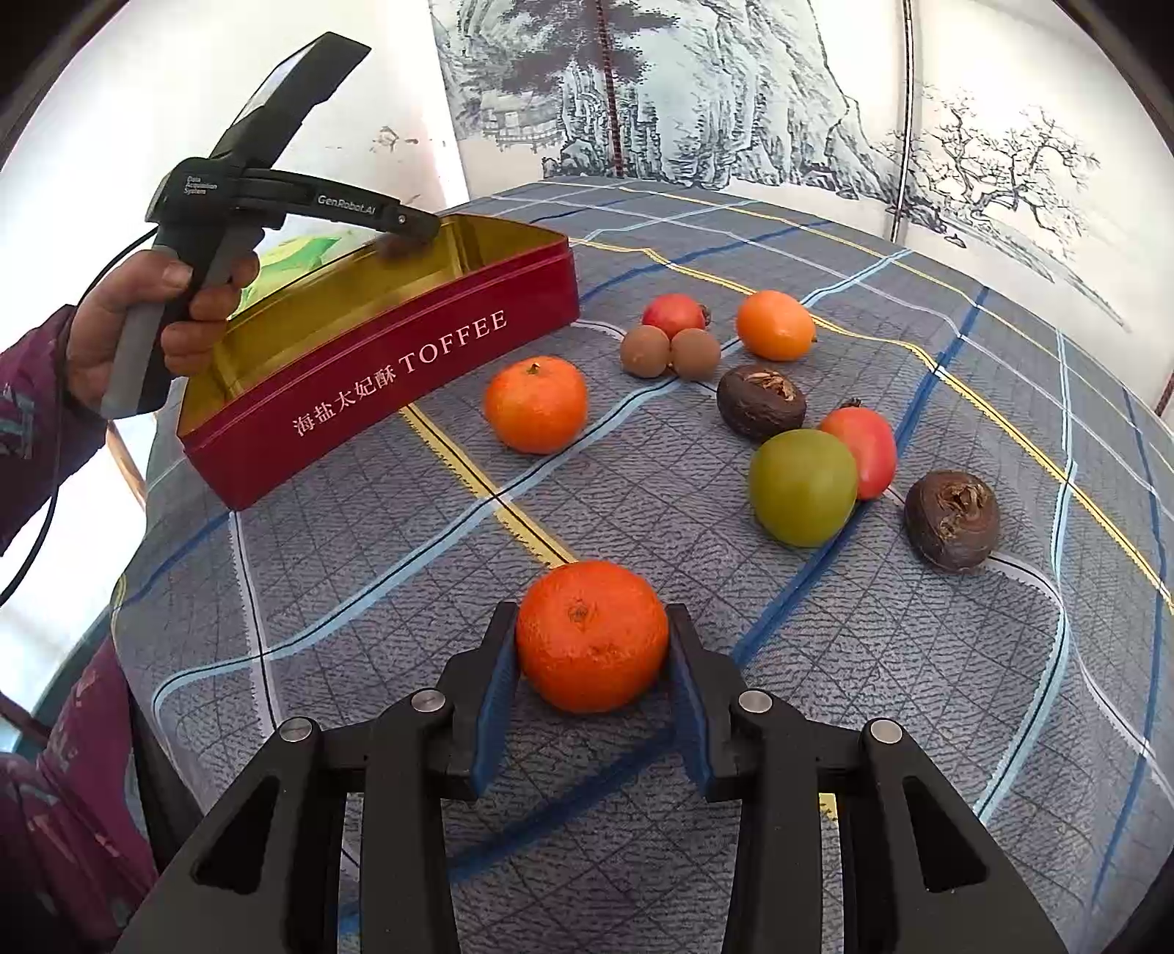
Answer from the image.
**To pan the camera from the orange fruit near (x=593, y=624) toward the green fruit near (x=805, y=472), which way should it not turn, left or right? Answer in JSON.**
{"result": "left"}

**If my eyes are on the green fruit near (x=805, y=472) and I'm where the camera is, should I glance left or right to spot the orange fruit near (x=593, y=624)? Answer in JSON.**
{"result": "left"}

